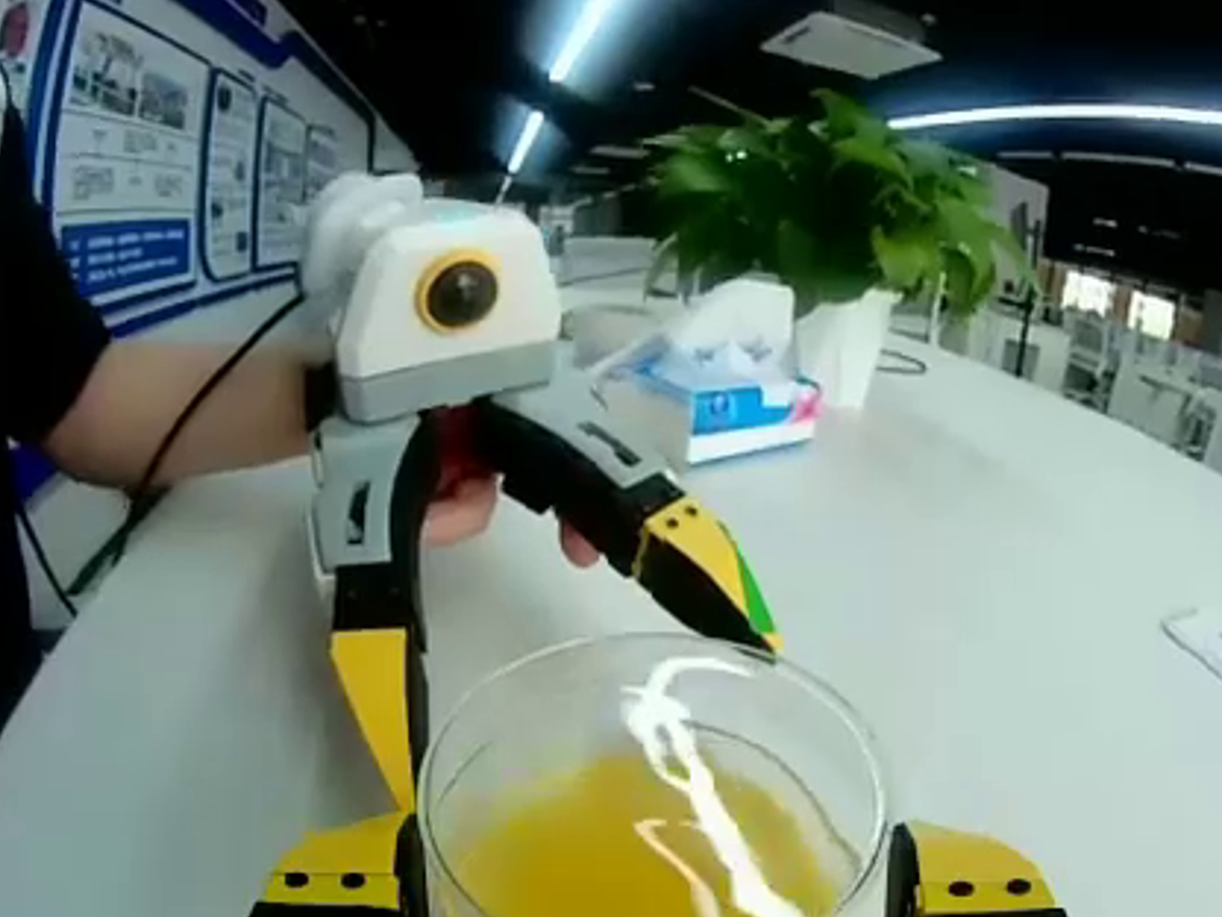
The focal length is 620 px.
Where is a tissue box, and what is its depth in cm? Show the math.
Location: (706, 418)
Edge pixels: (701, 462), (712, 375)
Size in pixels = sqrt((712 - 701)^2 + (462 - 375)^2) = 88 px
True size ≈ 5.9 cm
Distance from the camera = focal length * true size / size in pixels = 620 * 5.9 / 88 = 41.6 cm
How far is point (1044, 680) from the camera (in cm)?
23.0
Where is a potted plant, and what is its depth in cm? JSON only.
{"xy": [841, 207], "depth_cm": 45.9}
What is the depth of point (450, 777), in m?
0.125
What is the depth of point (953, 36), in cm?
269.9
